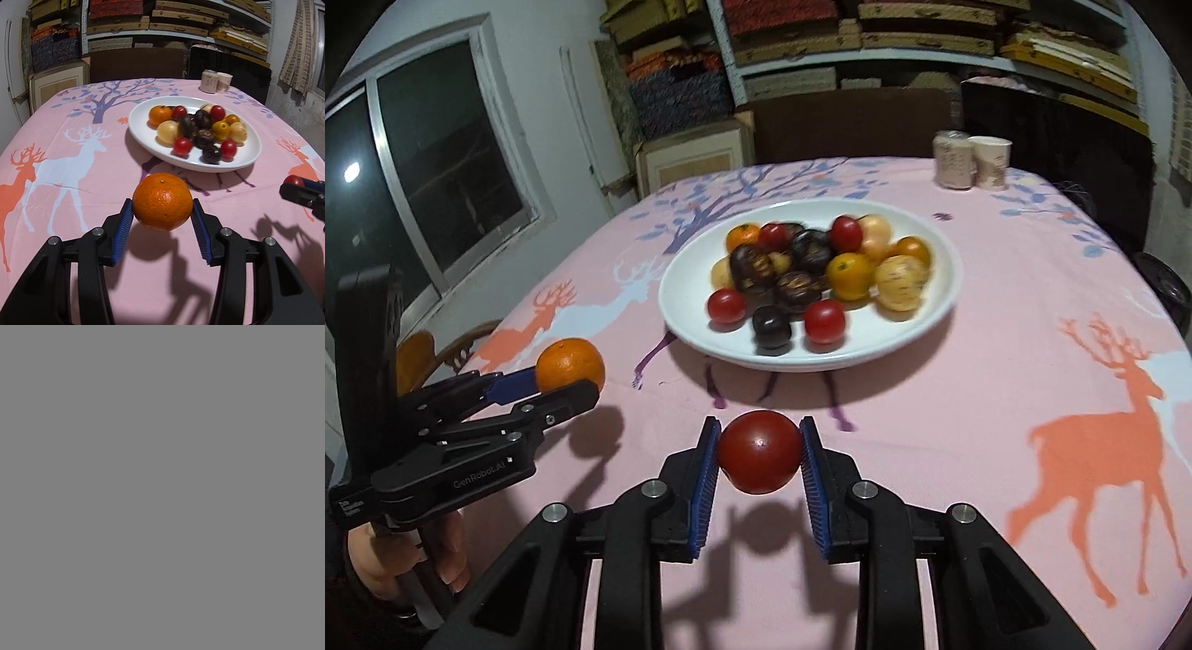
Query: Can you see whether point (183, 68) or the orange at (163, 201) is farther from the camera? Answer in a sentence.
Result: That would be point (183, 68).
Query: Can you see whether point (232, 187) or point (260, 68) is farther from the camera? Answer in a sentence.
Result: That would be point (260, 68).
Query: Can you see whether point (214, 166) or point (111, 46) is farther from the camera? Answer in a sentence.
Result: That would be point (111, 46).
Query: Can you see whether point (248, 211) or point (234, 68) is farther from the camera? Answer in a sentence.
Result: That would be point (234, 68).
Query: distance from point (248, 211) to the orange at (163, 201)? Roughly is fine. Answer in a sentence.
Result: It's about 0.15 m.
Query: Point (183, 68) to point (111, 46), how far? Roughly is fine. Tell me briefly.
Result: About 0.68 m.
